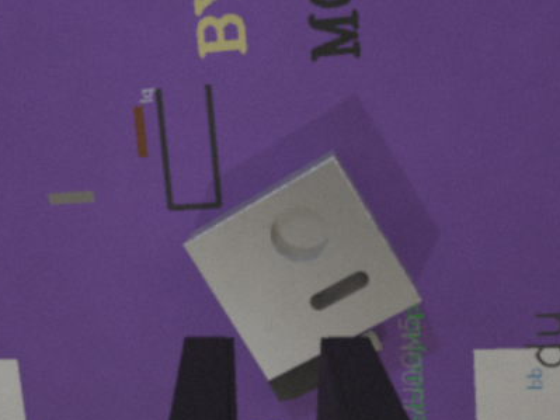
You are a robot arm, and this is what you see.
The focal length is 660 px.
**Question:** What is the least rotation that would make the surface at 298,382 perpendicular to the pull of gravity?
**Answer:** Roughly 0°.

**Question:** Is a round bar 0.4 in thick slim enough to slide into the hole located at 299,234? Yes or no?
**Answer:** Yes.

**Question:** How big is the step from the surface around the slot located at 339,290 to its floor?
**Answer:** Roughly 0.5 in.

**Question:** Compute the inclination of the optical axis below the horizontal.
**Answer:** Roughly 76°.

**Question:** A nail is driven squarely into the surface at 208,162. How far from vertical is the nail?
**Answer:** Roughly 0°.

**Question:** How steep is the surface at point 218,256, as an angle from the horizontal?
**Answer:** Roughly 0°.

